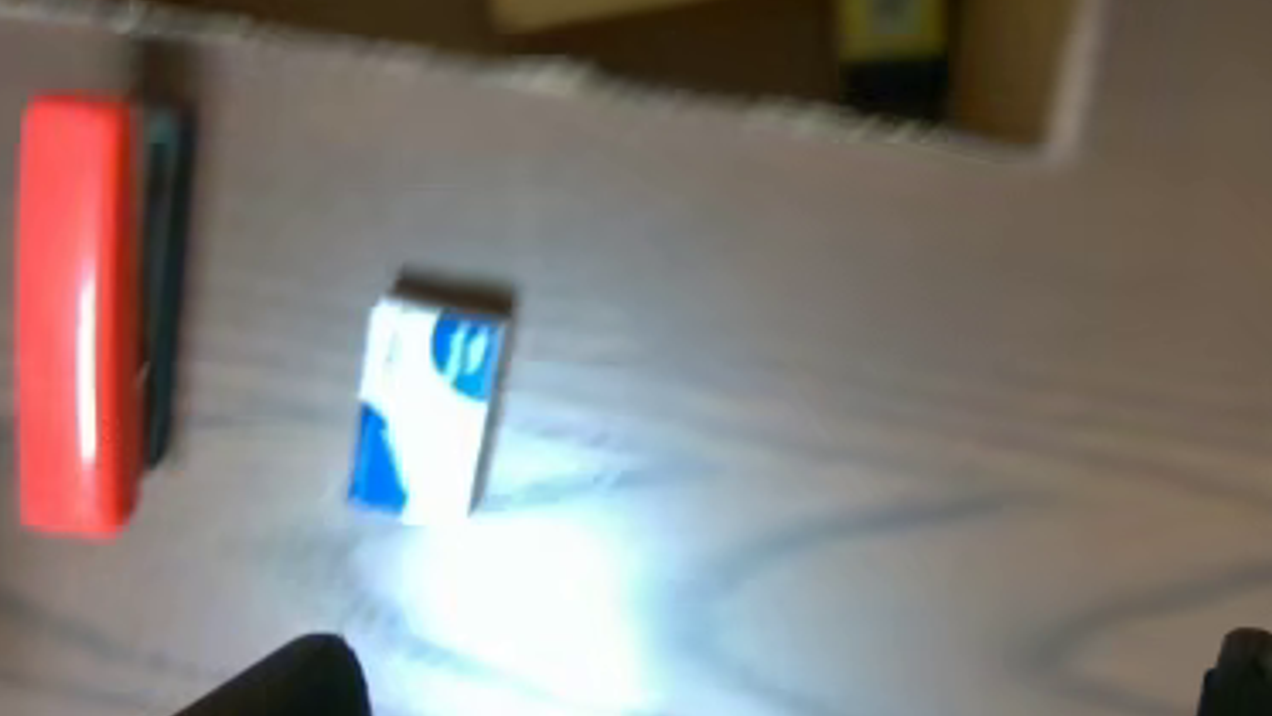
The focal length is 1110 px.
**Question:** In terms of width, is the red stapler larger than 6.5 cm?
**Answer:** no

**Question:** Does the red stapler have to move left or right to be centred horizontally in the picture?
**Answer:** right

